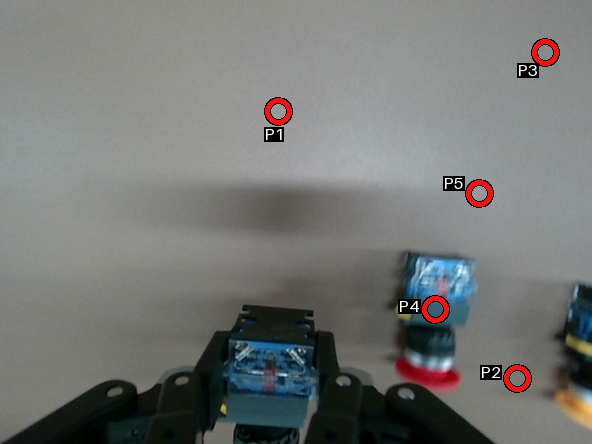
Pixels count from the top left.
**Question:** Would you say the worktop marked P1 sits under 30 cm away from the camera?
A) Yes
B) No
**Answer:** A)

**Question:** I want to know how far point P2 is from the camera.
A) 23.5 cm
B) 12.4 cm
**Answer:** A)

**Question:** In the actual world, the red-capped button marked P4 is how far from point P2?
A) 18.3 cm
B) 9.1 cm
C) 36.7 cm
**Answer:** B)

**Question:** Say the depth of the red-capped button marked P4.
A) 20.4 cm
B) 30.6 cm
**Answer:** A)

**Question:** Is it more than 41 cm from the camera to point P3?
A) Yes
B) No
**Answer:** B)

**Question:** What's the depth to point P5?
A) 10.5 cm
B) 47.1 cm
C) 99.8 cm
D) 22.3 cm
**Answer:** D)

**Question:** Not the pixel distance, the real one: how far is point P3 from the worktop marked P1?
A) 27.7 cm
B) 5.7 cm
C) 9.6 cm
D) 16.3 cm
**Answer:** D)

